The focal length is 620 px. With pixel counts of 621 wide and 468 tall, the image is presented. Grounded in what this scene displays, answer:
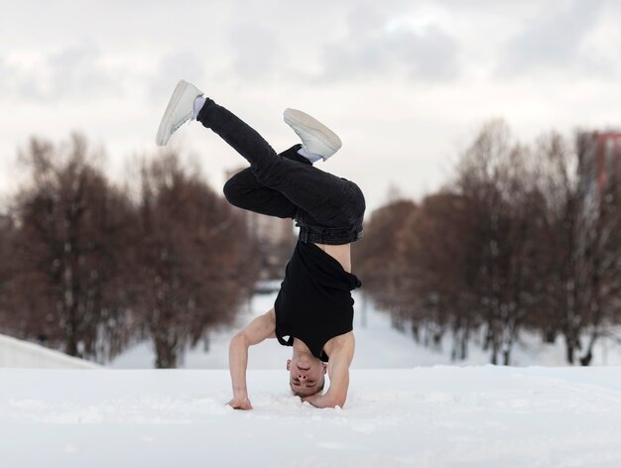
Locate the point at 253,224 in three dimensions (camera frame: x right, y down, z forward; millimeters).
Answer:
(-7013, -1159, 76312)

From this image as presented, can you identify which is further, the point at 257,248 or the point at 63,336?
the point at 257,248

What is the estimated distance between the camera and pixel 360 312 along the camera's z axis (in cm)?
6406

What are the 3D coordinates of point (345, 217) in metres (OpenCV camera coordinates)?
(0.21, -0.10, 3.79)

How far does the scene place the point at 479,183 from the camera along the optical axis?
2356 cm

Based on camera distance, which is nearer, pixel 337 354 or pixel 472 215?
pixel 337 354

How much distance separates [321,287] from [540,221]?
2145 centimetres

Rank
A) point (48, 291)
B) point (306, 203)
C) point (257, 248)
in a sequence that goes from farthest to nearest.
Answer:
1. point (257, 248)
2. point (48, 291)
3. point (306, 203)

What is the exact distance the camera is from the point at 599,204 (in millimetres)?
22453

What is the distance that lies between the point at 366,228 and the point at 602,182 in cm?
4167

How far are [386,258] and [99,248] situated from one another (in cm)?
2482

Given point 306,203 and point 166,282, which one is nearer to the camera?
point 306,203

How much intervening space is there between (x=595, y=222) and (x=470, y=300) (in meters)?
5.25

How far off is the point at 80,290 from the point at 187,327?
4.34m

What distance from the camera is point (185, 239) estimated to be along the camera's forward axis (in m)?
23.5

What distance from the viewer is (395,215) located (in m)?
49.3

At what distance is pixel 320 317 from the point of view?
394cm

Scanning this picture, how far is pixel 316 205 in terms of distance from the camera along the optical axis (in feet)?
12.0

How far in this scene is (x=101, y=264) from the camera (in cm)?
2438

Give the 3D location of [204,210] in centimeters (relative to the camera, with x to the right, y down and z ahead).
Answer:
(-494, -109, 2900)

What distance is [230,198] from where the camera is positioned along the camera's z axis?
13.1 feet

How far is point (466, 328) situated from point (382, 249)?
23.1m

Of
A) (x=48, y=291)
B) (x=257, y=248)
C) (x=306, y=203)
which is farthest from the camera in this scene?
(x=257, y=248)
